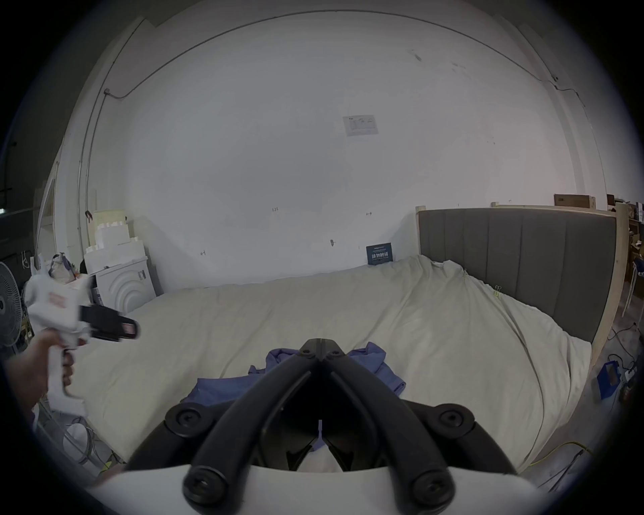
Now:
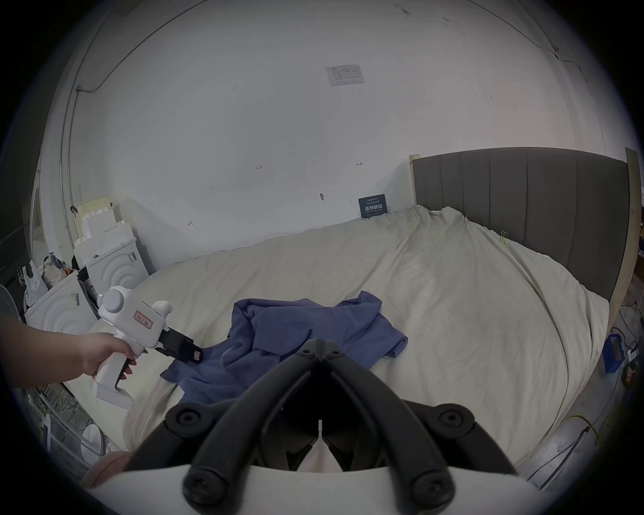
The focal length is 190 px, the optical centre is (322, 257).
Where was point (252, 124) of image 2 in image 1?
[271, 166]
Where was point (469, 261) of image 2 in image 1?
[464, 315]
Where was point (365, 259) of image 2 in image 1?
[371, 310]
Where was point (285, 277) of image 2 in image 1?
[299, 322]
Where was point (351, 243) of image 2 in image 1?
[358, 293]
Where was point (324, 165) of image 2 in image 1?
[336, 213]
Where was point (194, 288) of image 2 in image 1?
[208, 320]
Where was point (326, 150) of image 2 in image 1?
[338, 198]
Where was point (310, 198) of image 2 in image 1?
[321, 244]
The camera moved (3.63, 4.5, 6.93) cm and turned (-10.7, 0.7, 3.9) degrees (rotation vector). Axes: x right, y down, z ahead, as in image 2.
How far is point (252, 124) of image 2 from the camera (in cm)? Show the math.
Match in image 1: (271, 166)
Lens distortion: too large to triangulate
Depth ≈ 95.2 cm
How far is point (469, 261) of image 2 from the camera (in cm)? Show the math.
Match in image 1: (464, 315)
Lens distortion: too large to triangulate
Depth ≈ 38.9 cm
